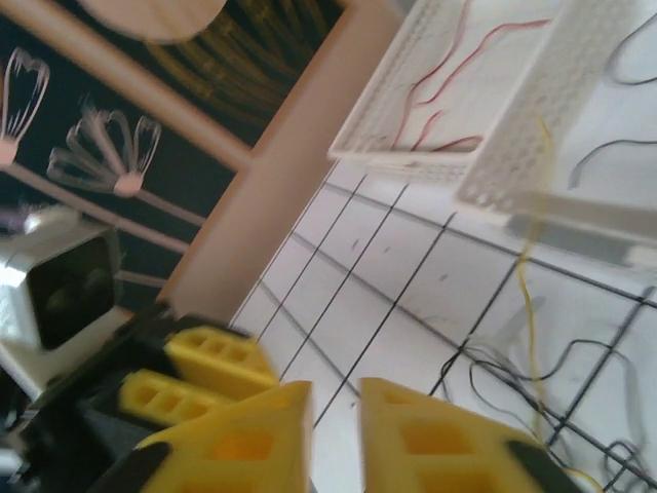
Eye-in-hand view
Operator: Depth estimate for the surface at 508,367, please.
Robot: 324mm
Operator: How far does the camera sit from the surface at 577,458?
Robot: 264mm
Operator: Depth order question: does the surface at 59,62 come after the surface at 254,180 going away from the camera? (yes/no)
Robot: no
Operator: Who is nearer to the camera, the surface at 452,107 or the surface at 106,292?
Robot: the surface at 106,292
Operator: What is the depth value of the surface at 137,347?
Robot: 190mm
